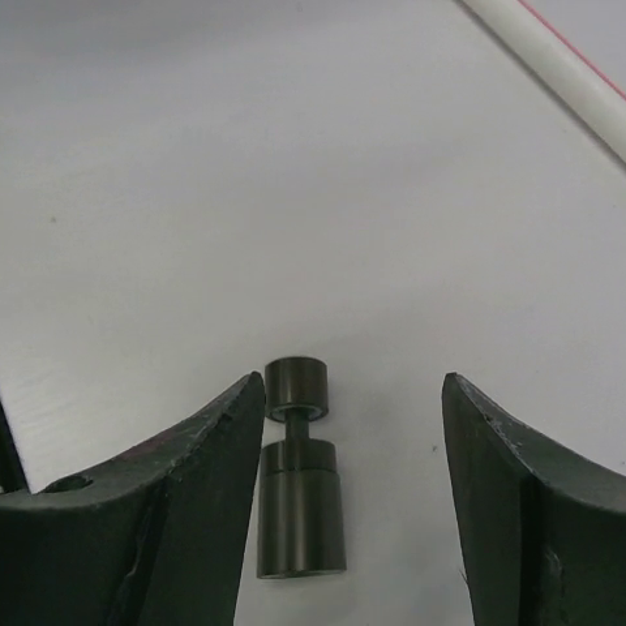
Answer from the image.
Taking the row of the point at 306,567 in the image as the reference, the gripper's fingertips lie above it.
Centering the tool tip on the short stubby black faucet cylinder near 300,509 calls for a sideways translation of 0.017 m left.
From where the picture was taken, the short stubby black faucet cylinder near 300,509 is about 0.156 m away.
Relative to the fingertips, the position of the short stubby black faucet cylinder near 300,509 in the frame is lower.
